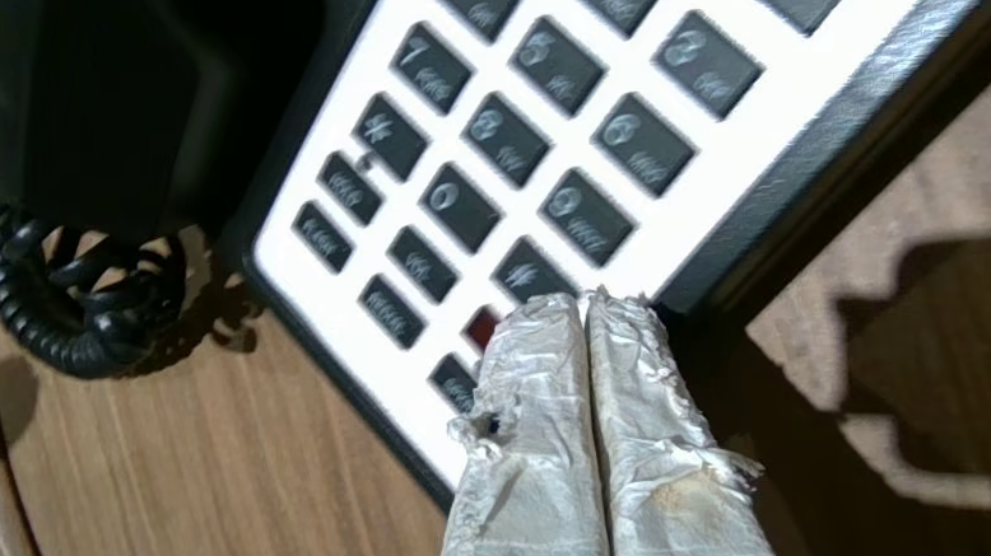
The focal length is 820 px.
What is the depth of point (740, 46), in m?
0.118
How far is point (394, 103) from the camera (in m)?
0.149
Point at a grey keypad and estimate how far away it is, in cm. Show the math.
Location: (651, 153)
Endpoints: (609, 115), (676, 175)
Size in the image = √((676 − 609)² + (175 − 115)²) = 90 px
True size ≈ 1.4 cm
Depth = focal length × true size ÷ size in the image = 820 × 1.4 ÷ 90 = 12.8 cm
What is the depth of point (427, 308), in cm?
15.5
